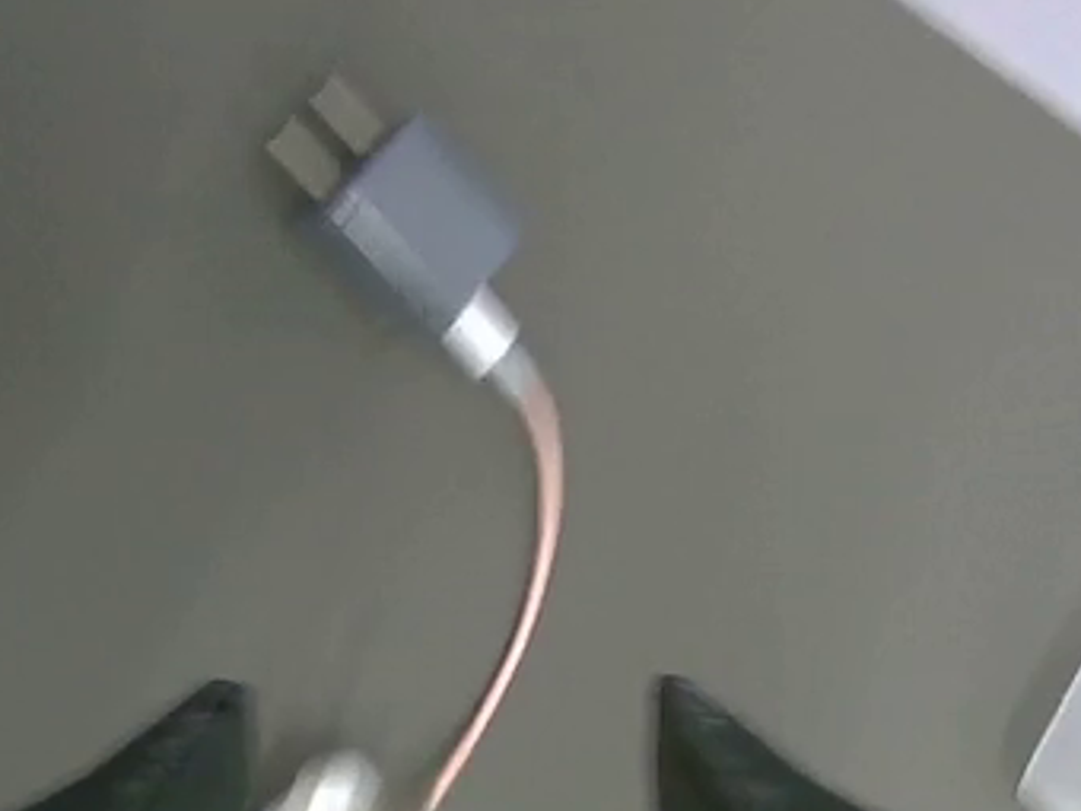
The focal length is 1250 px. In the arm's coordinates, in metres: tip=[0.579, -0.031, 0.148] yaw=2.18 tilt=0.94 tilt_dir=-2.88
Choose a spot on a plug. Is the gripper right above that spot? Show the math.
Plug: at (427, 236)
Spot straight below the gripper: (210, 635)
Offset right in the picture ≈ 0.036 m
Offset up in the picture ≈ 0.080 m
Picture right, in the arm's axes = (cos(yaw), sin(yaw)) = (cos(2.18), sin(2.18)) = (-0.572, 0.820)
Picture up, in the arm's axes = (-sin(yaw), cos(yaw)) = (-0.820, -0.572)
Move = offset right × picture right + offset up × picture up = 0.036 × (-0.572, 0.820) + 0.080 × (-0.820, -0.572) = (-0.086, -0.016) m
Goal = tip + move = (0.579, -0.031) + (-0.086, -0.016) = (0.493, -0.047) m
Distance to move = √((-0.086)² + (-0.016)²) = 0.087 m
Lined up (within 0.02 m)? 0.087 ≥ 0.02, so no
